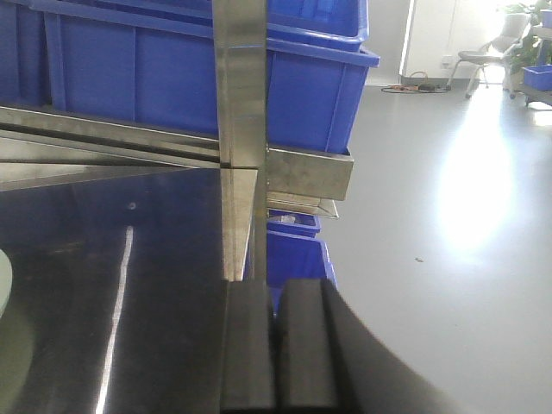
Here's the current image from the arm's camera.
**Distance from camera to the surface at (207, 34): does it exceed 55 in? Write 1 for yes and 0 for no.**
0

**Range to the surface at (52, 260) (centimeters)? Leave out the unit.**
37.8

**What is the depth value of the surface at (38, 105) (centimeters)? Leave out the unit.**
70.6

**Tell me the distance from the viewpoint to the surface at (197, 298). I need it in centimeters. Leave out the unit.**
33.8

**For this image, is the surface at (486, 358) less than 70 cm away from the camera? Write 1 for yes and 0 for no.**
0

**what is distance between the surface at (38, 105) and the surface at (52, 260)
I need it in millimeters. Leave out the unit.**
434

